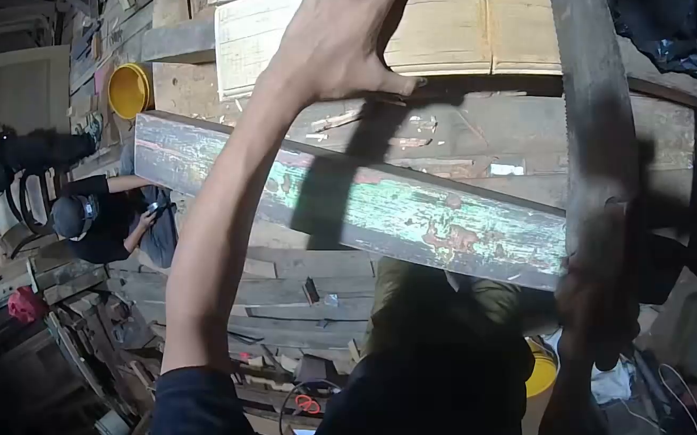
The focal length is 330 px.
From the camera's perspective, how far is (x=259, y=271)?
1592 mm

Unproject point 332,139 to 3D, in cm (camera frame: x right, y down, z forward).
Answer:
(-2.3, -10.5, 43.6)

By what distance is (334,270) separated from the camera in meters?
1.484

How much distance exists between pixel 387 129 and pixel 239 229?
237 mm

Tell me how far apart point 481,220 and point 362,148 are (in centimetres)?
18.2

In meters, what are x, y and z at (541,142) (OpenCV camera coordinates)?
(0.256, -0.098, 0.374)

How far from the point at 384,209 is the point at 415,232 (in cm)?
4.9

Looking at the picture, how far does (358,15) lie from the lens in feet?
0.712

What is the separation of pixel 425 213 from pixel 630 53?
0.310 metres

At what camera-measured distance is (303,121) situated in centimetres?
43.5

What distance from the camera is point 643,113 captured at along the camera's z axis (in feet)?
0.993

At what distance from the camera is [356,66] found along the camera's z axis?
0.802 ft

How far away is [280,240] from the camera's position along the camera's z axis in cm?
51.0

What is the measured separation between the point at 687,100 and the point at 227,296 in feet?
1.798

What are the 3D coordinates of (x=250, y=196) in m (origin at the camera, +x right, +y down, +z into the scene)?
(-0.084, -0.016, 0.271)

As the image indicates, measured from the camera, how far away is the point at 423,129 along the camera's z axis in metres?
0.398

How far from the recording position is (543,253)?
368mm
